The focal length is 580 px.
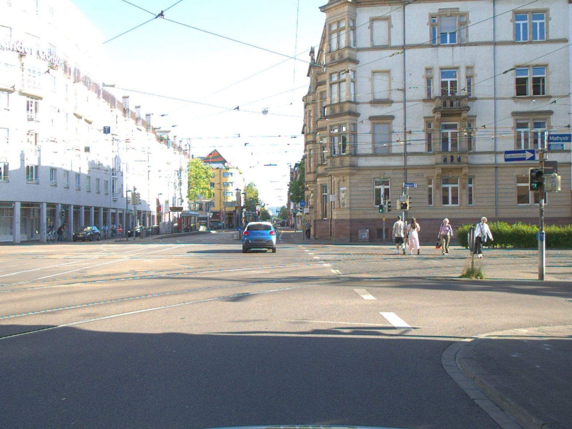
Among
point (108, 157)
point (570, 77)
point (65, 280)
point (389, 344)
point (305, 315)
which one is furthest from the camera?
point (108, 157)

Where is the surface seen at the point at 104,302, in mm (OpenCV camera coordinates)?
(-3537, 1638, 11248)

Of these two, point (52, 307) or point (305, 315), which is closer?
point (305, 315)

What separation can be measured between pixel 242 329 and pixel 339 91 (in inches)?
1510

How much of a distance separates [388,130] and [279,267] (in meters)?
27.3

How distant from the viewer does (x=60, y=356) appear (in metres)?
6.68

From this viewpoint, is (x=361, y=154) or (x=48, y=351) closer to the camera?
(x=48, y=351)

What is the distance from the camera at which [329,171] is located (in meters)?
45.2

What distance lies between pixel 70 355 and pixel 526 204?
138 feet

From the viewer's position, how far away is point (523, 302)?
456 inches

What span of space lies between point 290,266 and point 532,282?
27.1 feet

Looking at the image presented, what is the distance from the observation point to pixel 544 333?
8.44m

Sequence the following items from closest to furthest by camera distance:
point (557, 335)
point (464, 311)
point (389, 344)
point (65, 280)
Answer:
point (389, 344), point (557, 335), point (464, 311), point (65, 280)

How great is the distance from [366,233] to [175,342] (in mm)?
37356

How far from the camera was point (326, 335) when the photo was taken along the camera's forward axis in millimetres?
7914

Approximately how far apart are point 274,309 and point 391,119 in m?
35.9

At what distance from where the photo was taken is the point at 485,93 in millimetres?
43344

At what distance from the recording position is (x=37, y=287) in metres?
14.2

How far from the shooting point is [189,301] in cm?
1116

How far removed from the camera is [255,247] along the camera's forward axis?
2795cm

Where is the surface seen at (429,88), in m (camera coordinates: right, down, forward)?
(10.98, -9.15, 44.08)

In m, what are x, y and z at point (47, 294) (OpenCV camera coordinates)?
(-5.21, 1.66, 12.55)

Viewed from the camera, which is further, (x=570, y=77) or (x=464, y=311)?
(x=570, y=77)
